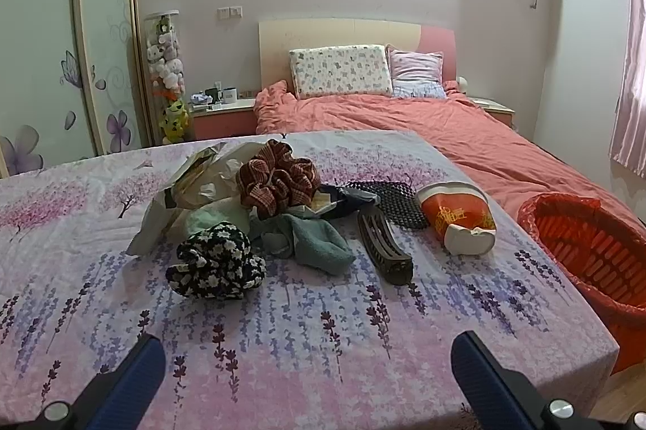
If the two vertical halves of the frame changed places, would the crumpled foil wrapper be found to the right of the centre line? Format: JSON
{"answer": "yes"}
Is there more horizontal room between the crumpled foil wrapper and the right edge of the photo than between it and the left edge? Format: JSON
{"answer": "yes"}
